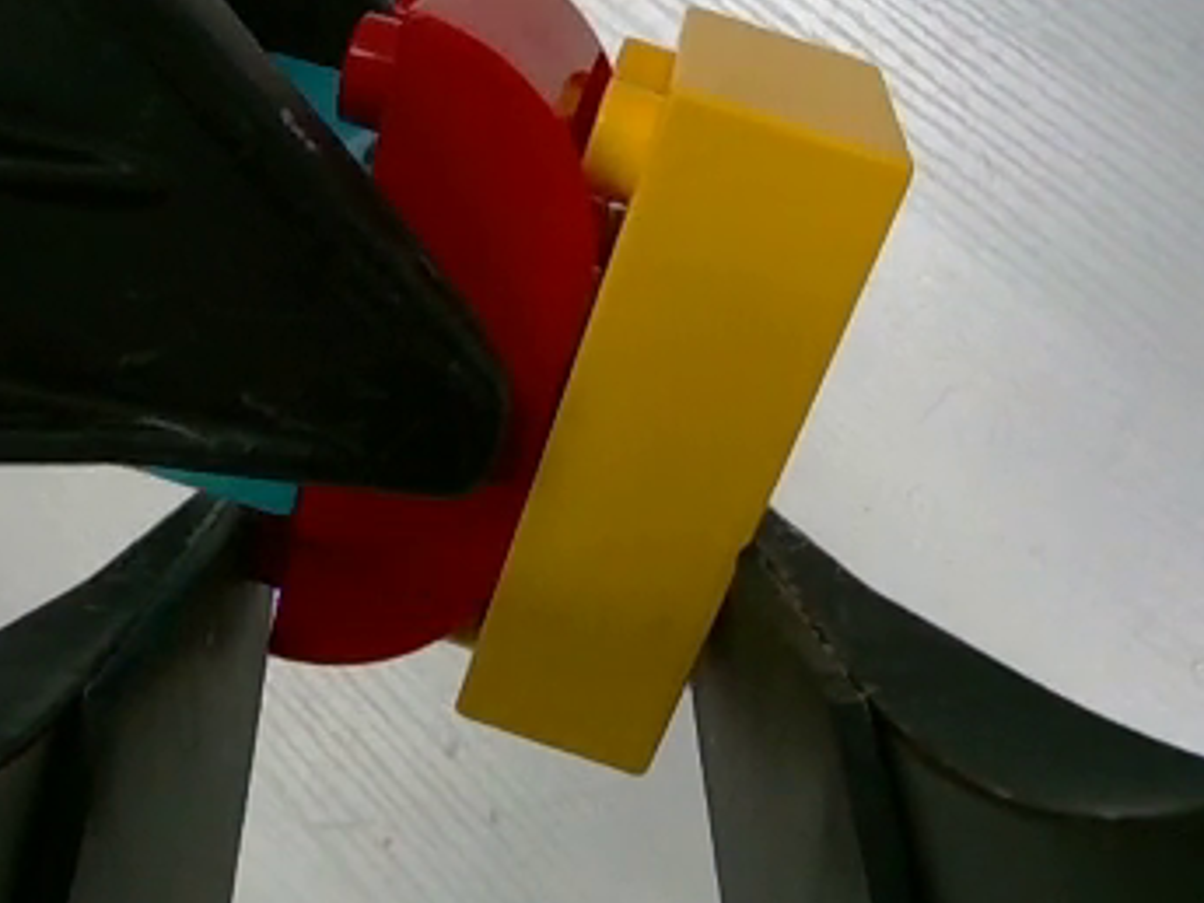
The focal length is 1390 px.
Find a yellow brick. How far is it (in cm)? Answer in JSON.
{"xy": [771, 169], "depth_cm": 10.5}
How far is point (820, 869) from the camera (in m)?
0.084
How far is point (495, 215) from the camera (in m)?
0.112
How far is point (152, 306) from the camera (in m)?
0.104
